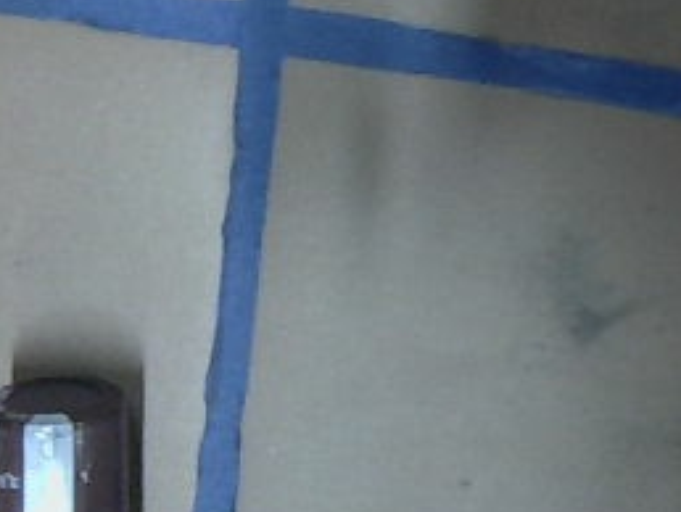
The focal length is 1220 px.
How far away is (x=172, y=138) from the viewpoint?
271 millimetres

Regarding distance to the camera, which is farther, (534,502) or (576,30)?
(534,502)

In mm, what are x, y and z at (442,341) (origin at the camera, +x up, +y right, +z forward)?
(-19, 23, 277)

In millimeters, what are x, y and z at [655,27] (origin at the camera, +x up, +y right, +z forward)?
(49, 68, 255)

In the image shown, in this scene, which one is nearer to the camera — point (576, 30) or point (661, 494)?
point (576, 30)

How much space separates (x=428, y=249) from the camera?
0.892 feet

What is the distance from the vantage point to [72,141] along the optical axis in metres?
0.274

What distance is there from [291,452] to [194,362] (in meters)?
0.031

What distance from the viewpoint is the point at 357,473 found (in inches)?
11.30

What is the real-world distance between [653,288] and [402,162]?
63 millimetres

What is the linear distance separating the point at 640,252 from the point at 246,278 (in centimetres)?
8.8

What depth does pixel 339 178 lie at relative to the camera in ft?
0.885

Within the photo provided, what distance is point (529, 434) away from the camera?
0.921 ft

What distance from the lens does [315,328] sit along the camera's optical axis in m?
0.279

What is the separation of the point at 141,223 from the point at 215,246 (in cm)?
1.7

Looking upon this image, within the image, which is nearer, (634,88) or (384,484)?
(634,88)

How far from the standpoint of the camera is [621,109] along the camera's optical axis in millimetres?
260

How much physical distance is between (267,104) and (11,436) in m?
0.087

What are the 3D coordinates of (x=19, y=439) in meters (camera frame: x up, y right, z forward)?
(-0.037, -0.065, 0.262)

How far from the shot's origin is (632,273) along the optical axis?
0.269 meters

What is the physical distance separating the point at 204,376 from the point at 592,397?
8.8cm
